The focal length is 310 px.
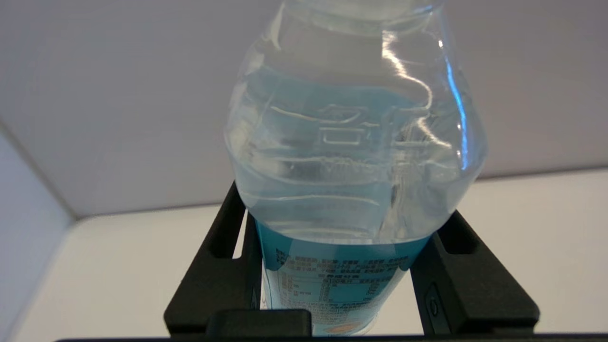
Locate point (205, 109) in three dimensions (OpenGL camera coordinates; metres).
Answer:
(-0.108, 0.069, -0.323)

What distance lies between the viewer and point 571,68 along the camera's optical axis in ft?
1.166

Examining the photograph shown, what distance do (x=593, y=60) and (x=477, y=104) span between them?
0.134 meters

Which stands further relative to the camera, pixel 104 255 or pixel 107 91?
pixel 104 255

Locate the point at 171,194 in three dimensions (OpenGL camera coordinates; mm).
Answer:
(-176, -25, -393)

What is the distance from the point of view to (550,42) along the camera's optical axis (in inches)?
13.00

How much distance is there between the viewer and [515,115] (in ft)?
1.287

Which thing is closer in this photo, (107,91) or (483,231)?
(107,91)

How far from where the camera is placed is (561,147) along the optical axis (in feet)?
1.468

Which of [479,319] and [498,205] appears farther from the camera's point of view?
[498,205]

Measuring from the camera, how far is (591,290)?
34.4 centimetres

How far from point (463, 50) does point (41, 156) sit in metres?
0.470

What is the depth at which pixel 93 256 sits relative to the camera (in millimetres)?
359

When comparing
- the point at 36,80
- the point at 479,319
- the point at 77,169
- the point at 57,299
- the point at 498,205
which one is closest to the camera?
the point at 479,319

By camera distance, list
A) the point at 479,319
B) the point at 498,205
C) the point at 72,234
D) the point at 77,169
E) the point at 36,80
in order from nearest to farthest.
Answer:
the point at 479,319, the point at 36,80, the point at 77,169, the point at 72,234, the point at 498,205

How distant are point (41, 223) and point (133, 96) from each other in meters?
0.190

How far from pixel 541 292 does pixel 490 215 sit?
0.112 metres

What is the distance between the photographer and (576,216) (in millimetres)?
424

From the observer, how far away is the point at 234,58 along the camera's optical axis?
29.3 cm

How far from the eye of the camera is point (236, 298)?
0.073 metres

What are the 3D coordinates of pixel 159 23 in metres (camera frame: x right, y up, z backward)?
(-0.130, 0.131, -0.264)

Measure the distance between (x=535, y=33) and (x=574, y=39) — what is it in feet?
0.173

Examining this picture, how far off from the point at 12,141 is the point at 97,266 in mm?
158
